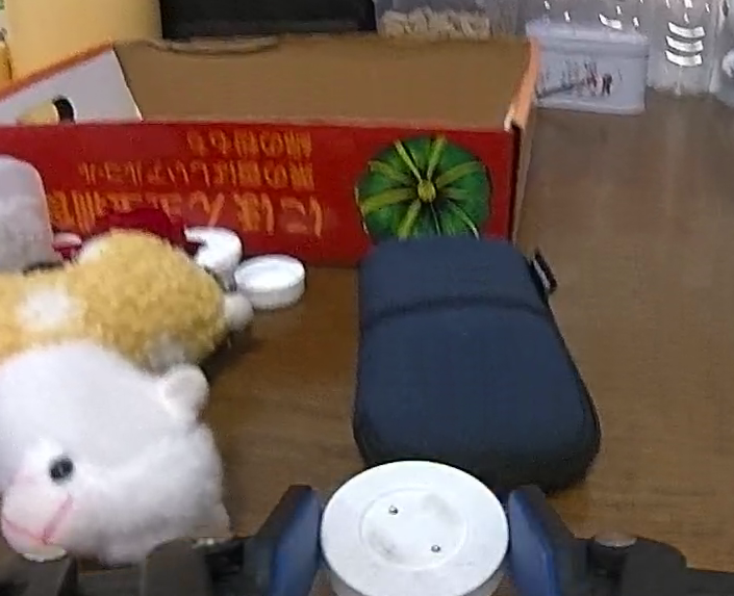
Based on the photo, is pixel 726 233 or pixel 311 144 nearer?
pixel 311 144

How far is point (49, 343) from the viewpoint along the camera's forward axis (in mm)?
212

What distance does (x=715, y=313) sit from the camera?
31.2 centimetres

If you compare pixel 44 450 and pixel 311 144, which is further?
pixel 311 144

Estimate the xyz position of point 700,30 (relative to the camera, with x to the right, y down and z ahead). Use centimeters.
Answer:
(30.3, -24.9, 63.7)

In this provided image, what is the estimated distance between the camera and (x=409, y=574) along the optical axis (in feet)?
0.39

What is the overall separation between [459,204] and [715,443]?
14.8 centimetres

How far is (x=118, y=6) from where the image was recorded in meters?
0.59

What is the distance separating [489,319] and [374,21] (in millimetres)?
472

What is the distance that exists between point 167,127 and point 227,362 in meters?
0.12

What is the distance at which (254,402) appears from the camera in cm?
26.9

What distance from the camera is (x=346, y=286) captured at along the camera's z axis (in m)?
0.34

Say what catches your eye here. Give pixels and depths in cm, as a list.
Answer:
- plush sheep (99,392): 19.6 cm
- navy pouch (465,353): 24.3 cm
- red carton (226,186): 34.9 cm

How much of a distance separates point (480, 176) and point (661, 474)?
0.15m

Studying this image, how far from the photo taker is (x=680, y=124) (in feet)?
1.91

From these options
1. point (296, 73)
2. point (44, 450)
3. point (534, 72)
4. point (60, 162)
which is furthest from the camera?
point (296, 73)

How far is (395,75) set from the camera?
532 mm

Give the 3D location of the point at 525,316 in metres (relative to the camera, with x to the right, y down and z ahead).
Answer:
(0.054, 0.006, 0.261)
